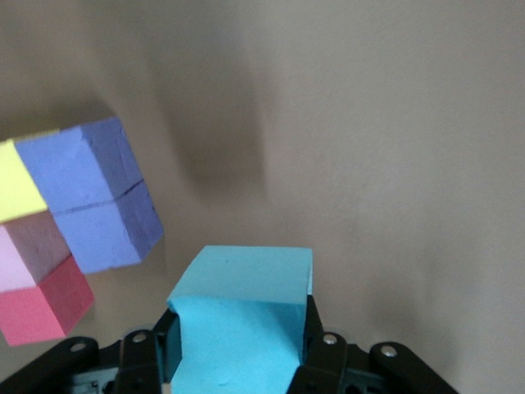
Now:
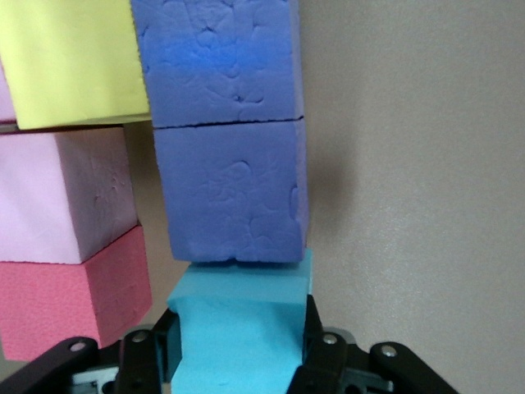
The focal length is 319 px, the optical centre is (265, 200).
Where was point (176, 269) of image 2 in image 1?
[102, 275]
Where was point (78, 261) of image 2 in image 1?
[34, 285]
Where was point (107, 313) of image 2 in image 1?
[60, 308]
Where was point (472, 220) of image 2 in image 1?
[248, 217]
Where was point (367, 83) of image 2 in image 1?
[171, 156]
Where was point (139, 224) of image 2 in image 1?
[70, 254]
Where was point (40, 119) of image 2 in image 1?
out of view
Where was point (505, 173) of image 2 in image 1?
[255, 190]
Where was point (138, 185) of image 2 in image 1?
hidden
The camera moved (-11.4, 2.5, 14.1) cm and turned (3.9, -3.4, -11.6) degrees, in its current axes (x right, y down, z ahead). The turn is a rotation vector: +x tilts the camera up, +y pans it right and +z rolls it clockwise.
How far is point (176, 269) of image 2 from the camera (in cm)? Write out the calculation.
In image 1: (102, 275)
Lens distortion: small
With the camera's turn undone = (102, 275) rotated by (-3.9, 3.4, 11.6) degrees = (109, 263)
Shift in x = 109 - 176 = -67 px
Pixels from centre = 109 - 265 = -156 px
Depth = (focal length × move right - pixels from centre × move ahead) / shift = (319 × (-11.4) - (-156) × 14.1) / (-67) = (-3636.6 - (-2199.6)) / (-67) = -1437 / (-67) = 21.4 cm
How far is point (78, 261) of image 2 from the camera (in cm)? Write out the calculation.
In image 1: (34, 285)
Lens distortion: small
With the camera's turn undone = (34, 285) rotated by (-3.9, 3.4, 11.6) degrees = (44, 259)
Shift in x = 44 - 78 = -34 px
Pixels from centre = 44 - 265 = -221 px
Depth = (focal length × move right - pixels from centre × move ahead) / shift = (319 × (-11.4) - (-221) × 14.1) / (-34) = (-3636.6 - (-3116.1)) / (-34) = -520.5 / (-34) = 15.3 cm
